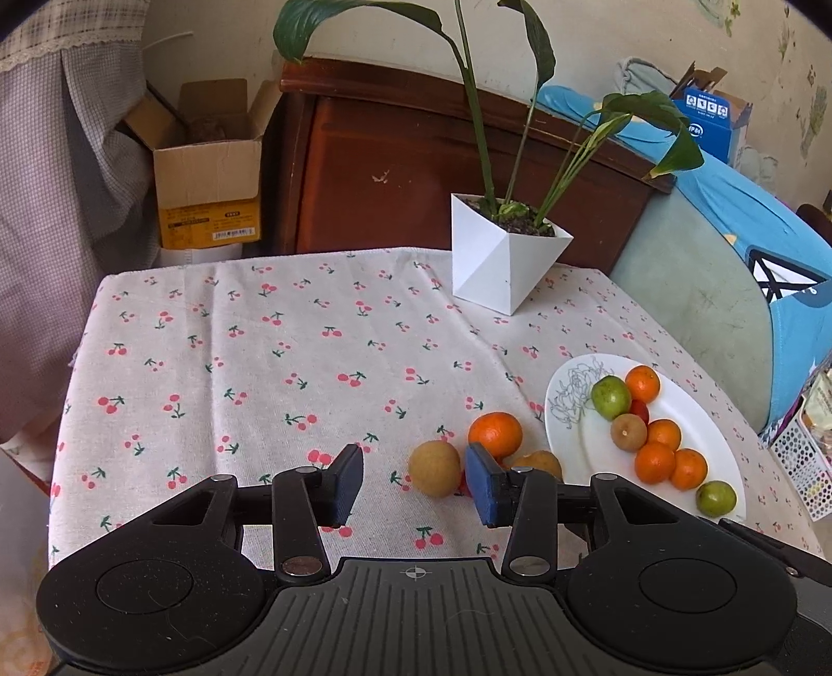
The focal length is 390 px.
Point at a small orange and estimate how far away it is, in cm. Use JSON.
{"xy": [498, 430], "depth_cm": 20.7}
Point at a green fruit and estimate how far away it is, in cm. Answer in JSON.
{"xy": [611, 393], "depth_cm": 25.6}
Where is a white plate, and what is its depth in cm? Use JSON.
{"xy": [585, 449], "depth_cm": 24.1}
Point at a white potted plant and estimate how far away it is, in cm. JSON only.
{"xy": [504, 243], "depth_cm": 28.9}
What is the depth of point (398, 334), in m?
0.29
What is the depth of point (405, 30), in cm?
50.3
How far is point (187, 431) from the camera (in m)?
0.18
